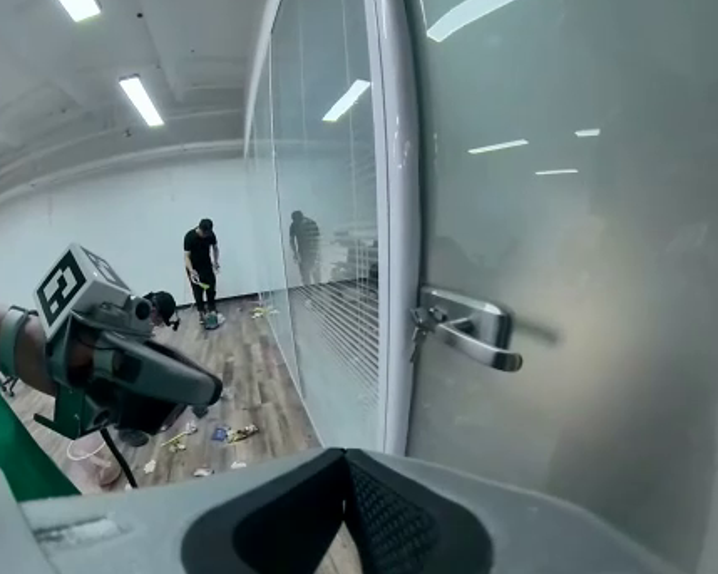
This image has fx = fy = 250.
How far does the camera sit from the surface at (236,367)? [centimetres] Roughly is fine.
218 cm
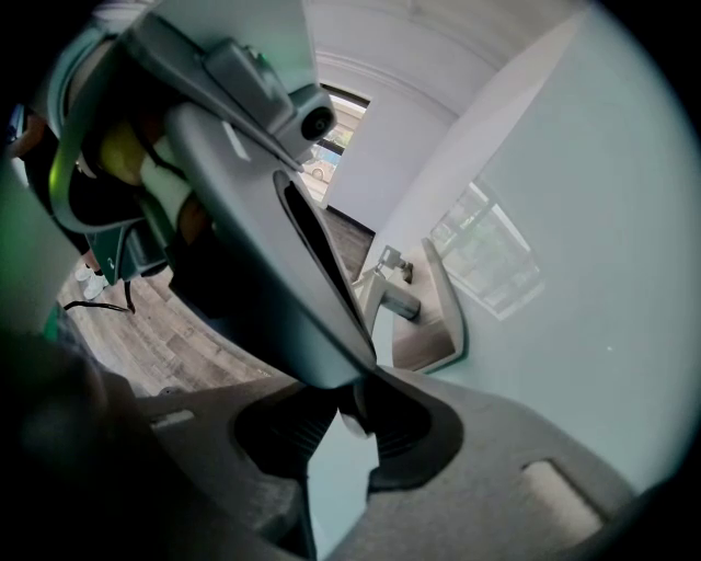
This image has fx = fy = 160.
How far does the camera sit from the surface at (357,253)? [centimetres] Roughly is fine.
201 cm
